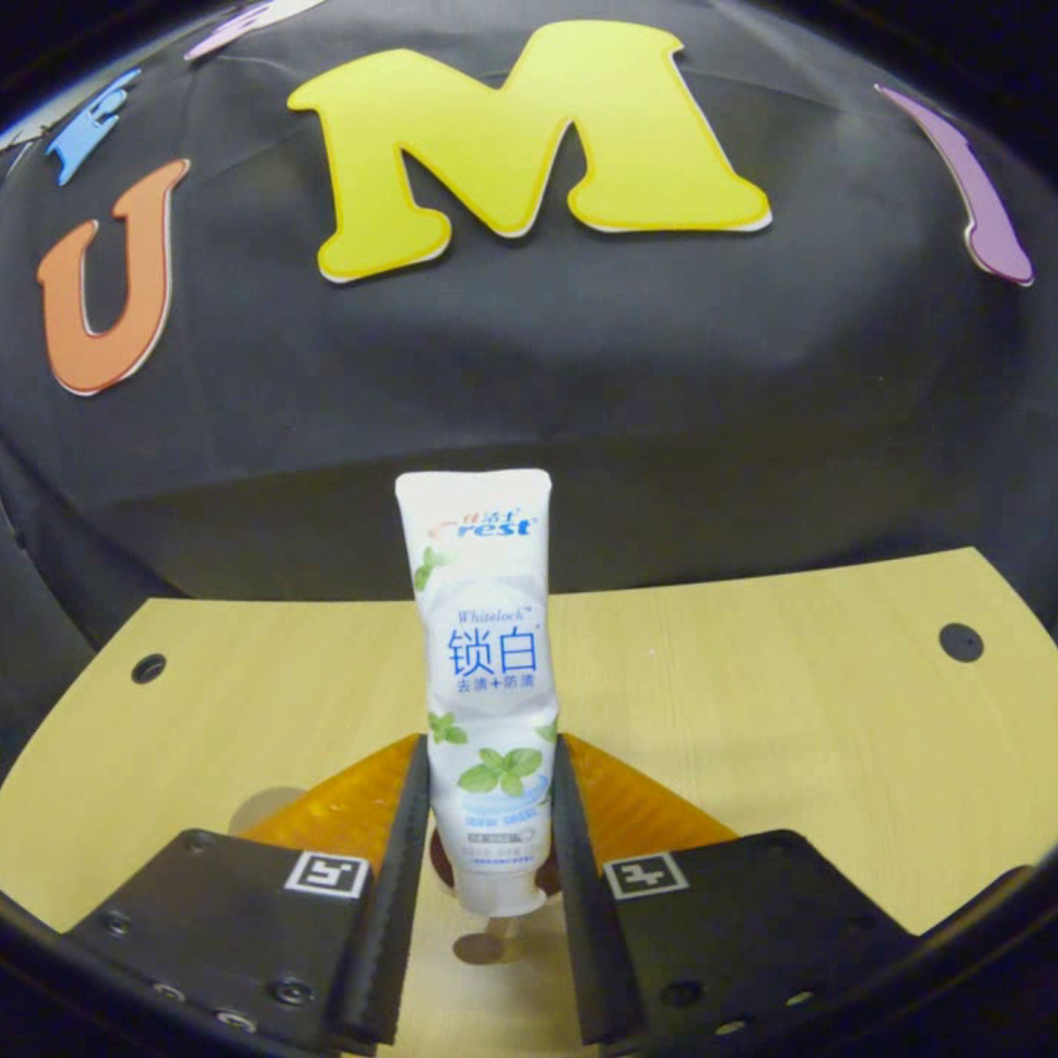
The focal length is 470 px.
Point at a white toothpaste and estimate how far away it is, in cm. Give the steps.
Pixel: (475, 516)
Edge pixels: (429, 695), (555, 691)
Size in pixels = sqrt((555 - 429)^2 + (695 - 691)^2) = 126 px
True size: about 3.3 cm
Depth = focal length * true size / size in pixels = 470 * 3.3 / 126 = 12.3 cm
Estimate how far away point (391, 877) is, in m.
0.07
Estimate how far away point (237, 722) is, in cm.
36.7
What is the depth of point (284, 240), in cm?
30.5
